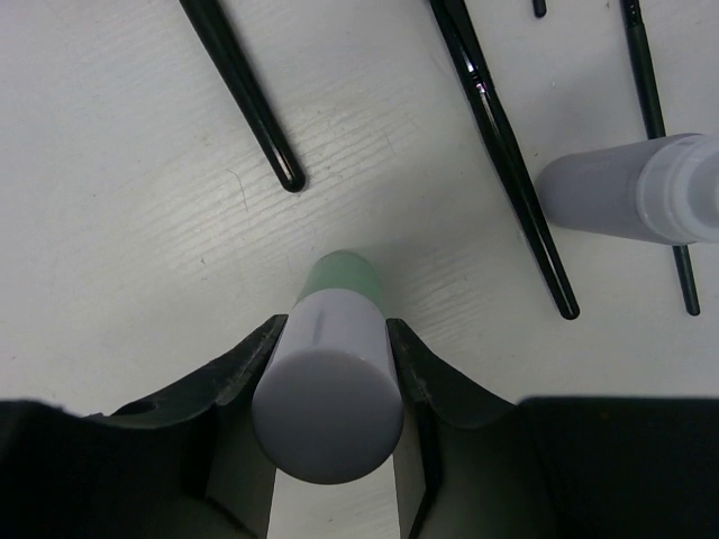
1. What depth would a depth sensor at the camera report for the pale-green bottle at (346, 276)?
Approx. 15.2 centimetres.
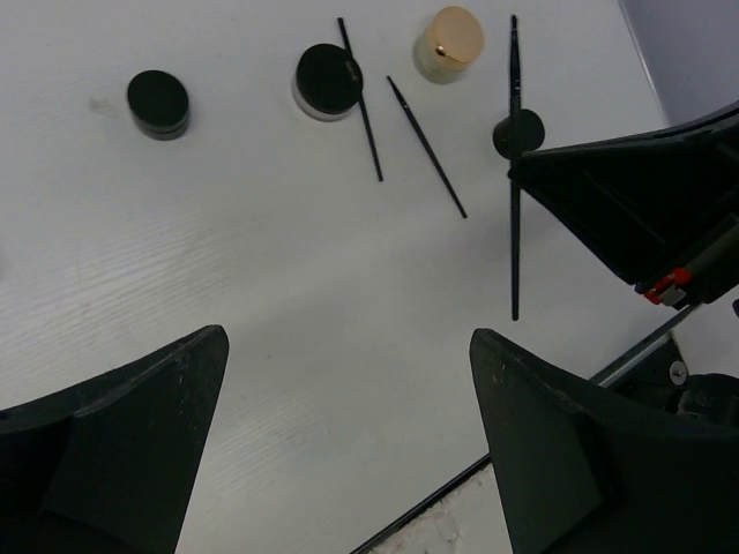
2. What depth would a depth sensor at the camera report for the spot at pixel (535, 110)?
Approx. 50.7 centimetres.
